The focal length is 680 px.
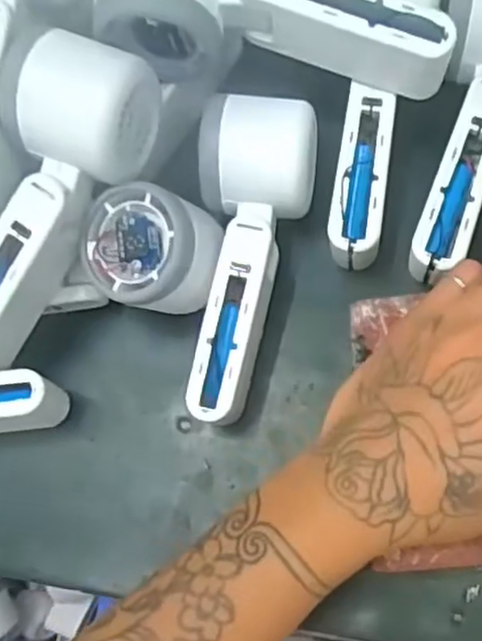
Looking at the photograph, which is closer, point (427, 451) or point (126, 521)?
point (427, 451)

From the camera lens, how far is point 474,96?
341 millimetres

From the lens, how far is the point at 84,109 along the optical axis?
1.031ft

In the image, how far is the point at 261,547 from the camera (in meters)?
0.269

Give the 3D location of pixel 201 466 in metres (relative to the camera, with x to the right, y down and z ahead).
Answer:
(-0.021, 0.078, 0.360)

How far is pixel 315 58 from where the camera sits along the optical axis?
0.350 meters

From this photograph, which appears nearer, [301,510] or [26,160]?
[301,510]

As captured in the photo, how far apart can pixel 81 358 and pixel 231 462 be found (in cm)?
9.7

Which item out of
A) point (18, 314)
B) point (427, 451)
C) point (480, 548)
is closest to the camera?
point (427, 451)

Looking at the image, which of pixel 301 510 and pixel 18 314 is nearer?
pixel 301 510

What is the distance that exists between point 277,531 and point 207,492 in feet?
0.304

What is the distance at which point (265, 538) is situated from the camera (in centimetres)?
27.0

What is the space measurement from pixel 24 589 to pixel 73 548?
0.441 meters

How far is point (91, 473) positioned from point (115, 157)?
16.5 centimetres

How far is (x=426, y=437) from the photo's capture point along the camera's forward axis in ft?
0.819

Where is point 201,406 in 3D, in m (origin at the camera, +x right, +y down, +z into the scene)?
(-0.018, 0.042, 0.328)

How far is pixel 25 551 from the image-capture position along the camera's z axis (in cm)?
36.2

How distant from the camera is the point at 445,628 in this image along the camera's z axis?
0.319 m

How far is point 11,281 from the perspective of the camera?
328 mm

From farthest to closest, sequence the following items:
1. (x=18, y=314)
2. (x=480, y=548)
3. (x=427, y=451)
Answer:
(x=18, y=314) > (x=480, y=548) > (x=427, y=451)

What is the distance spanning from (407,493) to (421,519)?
0.041ft

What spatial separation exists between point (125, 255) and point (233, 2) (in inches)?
4.98

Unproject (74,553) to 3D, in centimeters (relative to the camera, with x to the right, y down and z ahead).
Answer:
(-8.8, 12.5, 36.2)
